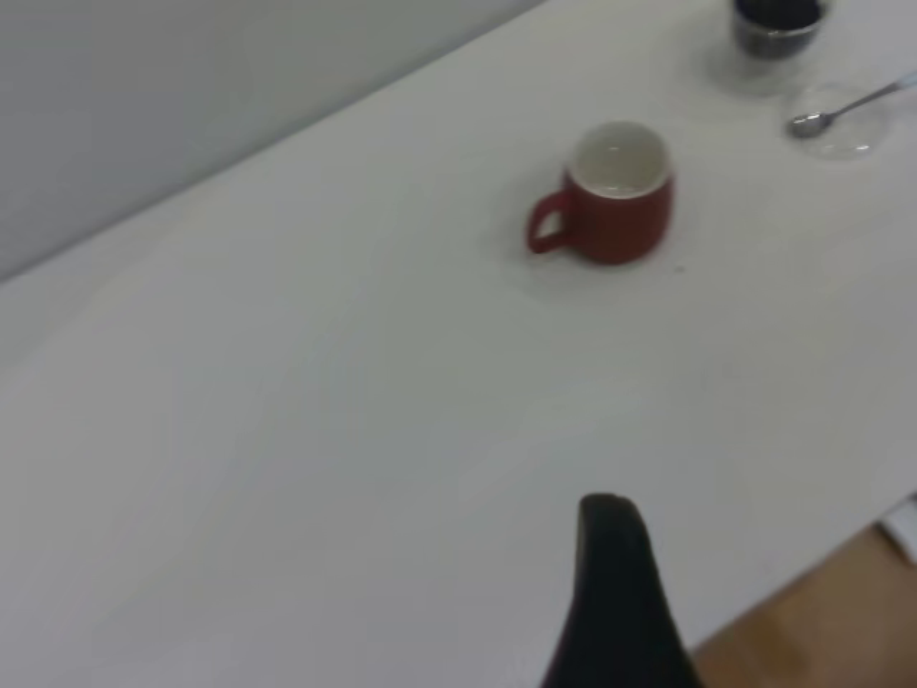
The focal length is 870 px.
For the quickest grab of the red cup, should the gripper parked at the left or right edge of the picture be used?
Right.
One statement says the red cup is right of the image centre; another says it is left. Which should be rejected, the first or the second?
The second.
